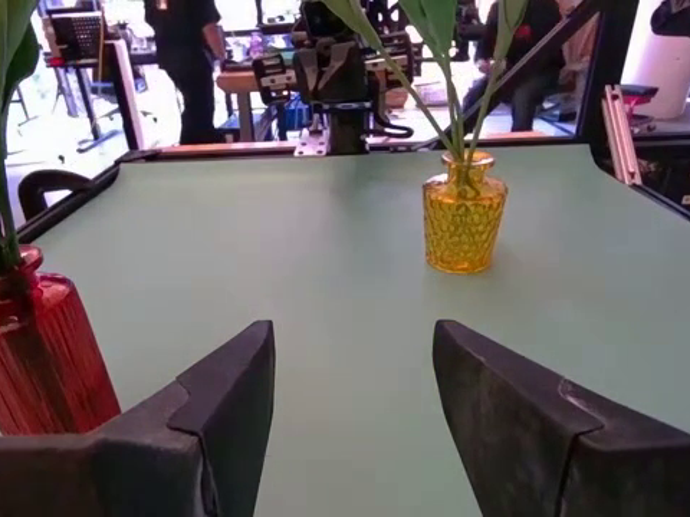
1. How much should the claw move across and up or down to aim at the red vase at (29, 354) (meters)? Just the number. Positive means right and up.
(-0.132, -0.050)
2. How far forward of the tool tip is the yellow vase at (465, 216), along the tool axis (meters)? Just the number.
0.288
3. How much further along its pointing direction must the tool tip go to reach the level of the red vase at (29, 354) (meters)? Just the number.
0.077
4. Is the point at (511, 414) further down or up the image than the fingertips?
Down
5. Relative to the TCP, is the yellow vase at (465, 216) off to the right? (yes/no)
Yes
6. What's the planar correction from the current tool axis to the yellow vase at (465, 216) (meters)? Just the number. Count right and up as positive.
(0.119, -0.041)
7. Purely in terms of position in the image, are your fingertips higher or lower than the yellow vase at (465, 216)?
Lower
